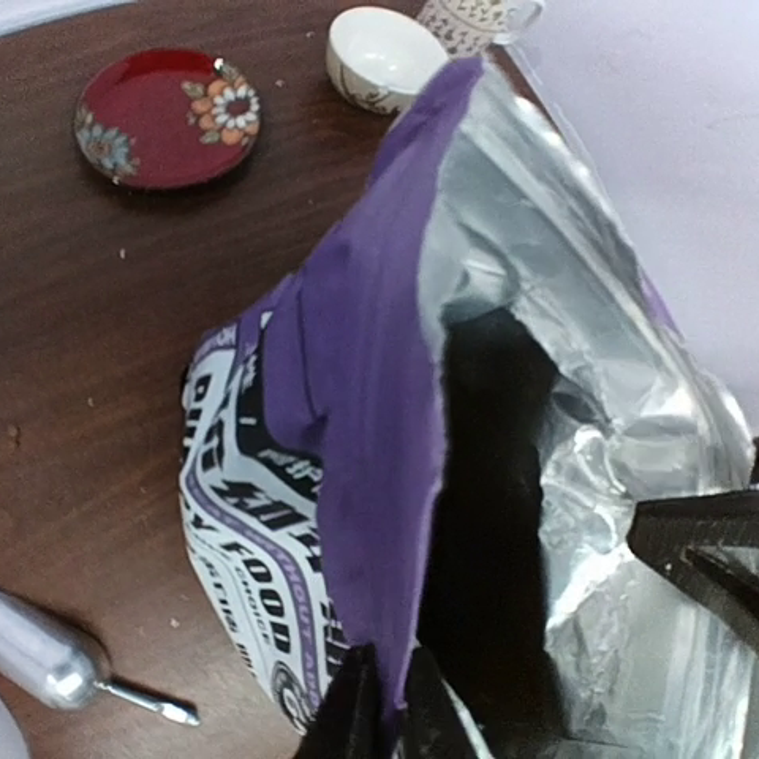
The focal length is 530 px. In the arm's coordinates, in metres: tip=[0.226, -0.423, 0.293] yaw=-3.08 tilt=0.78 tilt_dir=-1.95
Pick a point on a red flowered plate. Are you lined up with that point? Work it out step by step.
Red flowered plate: at (166, 119)
Going straight down, the gripper lands at: (227, 567)
Error right in the picture: about -0.093 m
Error up in the picture: about 0.346 m
Picture right, in the arm's axes = (cos(yaw), sin(yaw)) = (cos(-3.08), sin(-3.08)) = (-0.998, -0.062)
Picture up, in the arm's axes = (-sin(yaw), cos(yaw)) = (0.062, -0.998)
Move = error right * picture right + error up * picture up = -0.093 * (-0.998, -0.062) + 0.346 * (0.062, -0.998) = (0.114, -0.340) m
Goal = tip + move = (0.226, -0.423) + (0.114, -0.340) = (0.340, -0.763) m
Distance to move = sqrt(0.114^2 + (-0.340)^2) = 0.359 m
Lined up (within 0.02 m)? 0.359 >= 0.02, so no
